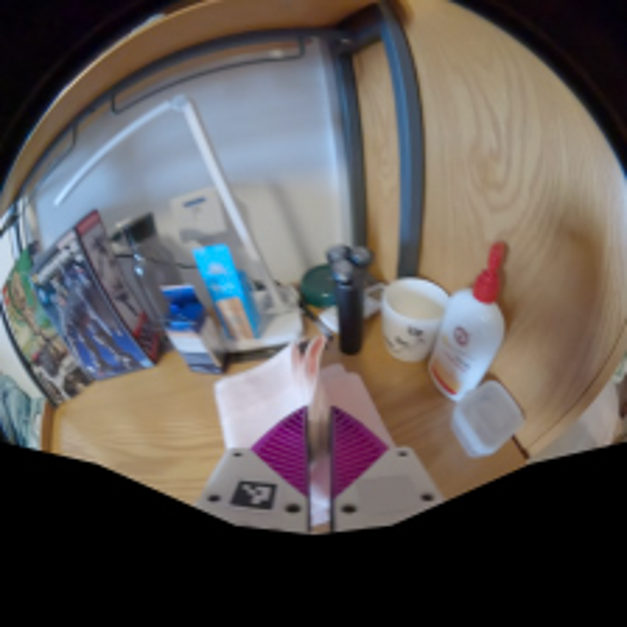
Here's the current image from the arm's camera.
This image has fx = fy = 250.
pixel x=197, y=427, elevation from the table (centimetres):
0
